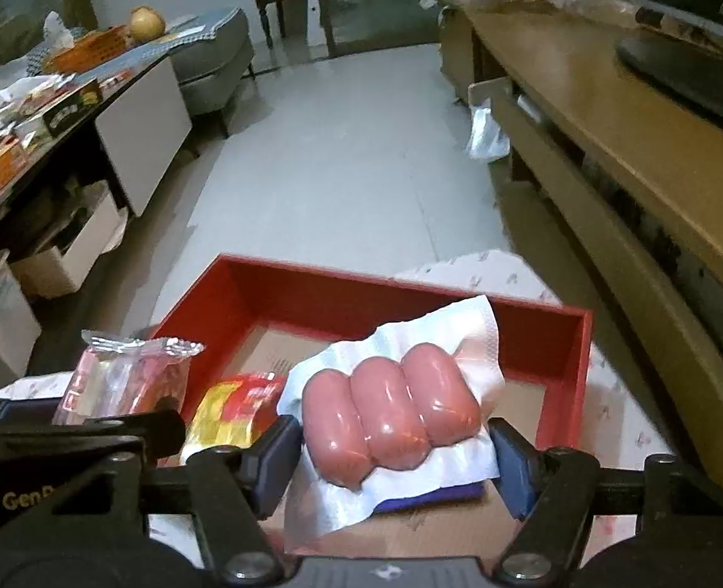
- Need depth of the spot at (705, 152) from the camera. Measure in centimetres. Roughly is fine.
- around 31 centimetres
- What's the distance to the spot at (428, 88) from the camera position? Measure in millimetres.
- around 1670 millimetres
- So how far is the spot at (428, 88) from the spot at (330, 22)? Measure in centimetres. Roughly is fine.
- around 108 centimetres
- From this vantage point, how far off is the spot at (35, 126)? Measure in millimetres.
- around 676 millimetres
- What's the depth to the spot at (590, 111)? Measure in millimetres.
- around 386 millimetres
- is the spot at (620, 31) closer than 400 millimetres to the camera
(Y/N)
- N
